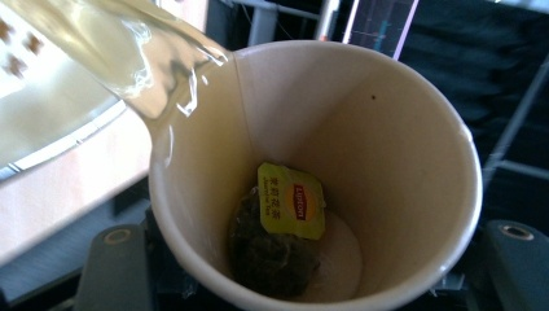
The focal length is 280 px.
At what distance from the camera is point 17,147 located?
9.4 centimetres

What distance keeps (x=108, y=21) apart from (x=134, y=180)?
1.043ft

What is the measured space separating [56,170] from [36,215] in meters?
0.04

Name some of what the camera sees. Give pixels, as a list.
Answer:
- wet tea bag [275,242]

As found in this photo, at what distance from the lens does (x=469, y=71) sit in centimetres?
158.7

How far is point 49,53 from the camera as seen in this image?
0.11m

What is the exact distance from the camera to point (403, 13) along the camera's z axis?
144.3 cm

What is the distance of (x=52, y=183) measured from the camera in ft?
0.84

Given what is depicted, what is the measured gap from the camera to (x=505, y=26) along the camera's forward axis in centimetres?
144.7

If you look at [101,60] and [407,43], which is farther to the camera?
[407,43]

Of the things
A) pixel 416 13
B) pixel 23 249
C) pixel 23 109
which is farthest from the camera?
pixel 416 13

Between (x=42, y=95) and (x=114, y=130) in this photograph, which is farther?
(x=114, y=130)

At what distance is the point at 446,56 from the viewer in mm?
1574

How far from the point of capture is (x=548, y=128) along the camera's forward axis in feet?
4.98

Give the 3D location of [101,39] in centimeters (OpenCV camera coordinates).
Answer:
(-6.8, -4.5, 10.9)

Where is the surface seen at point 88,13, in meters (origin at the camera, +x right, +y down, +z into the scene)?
(-0.077, -0.059, 0.115)

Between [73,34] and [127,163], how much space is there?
10.27 inches

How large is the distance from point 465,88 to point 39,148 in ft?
6.52
